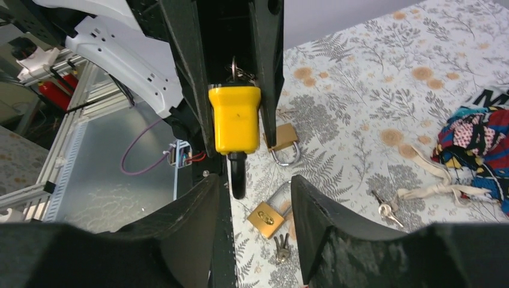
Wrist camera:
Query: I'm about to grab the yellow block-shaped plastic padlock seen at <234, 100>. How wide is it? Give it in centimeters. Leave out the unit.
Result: 2.2
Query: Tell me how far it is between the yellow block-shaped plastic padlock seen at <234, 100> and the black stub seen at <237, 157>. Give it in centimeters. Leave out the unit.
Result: 2.9
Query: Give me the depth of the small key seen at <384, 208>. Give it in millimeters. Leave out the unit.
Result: 425
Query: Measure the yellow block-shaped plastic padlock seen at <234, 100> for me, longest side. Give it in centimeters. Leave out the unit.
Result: 3.4
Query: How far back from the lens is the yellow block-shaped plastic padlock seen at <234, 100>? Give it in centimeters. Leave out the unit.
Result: 13.3
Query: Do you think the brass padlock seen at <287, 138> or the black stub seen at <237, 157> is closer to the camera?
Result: black stub
